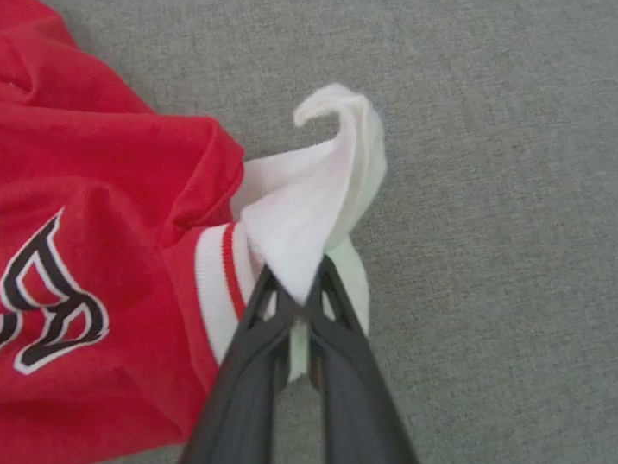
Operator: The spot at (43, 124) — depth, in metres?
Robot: Roughly 0.139 m.
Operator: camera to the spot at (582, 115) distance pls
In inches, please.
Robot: Roughly 7.9 in.
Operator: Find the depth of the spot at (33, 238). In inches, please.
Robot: Roughly 5.3 in.
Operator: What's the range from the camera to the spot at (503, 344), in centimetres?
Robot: Roughly 17.1 cm.
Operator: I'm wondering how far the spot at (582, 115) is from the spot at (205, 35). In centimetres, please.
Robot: Roughly 18.2 cm.
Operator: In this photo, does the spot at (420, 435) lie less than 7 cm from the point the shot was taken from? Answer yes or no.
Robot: No.
